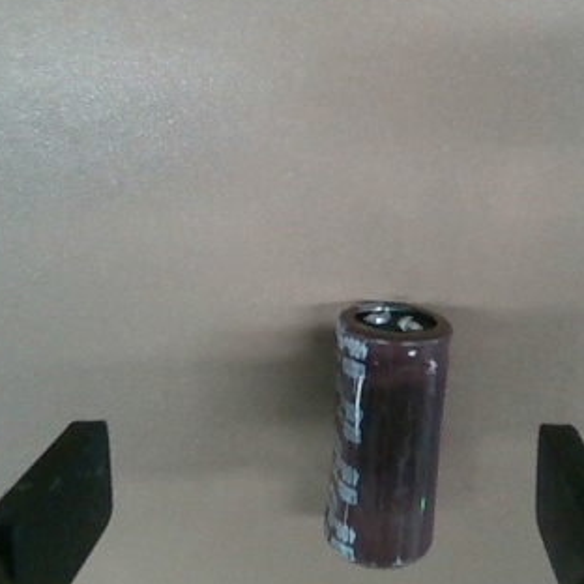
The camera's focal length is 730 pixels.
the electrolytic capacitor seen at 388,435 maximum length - 6.7 cm
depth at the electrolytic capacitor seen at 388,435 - 17.7 cm
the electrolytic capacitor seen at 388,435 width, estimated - 2.6 cm
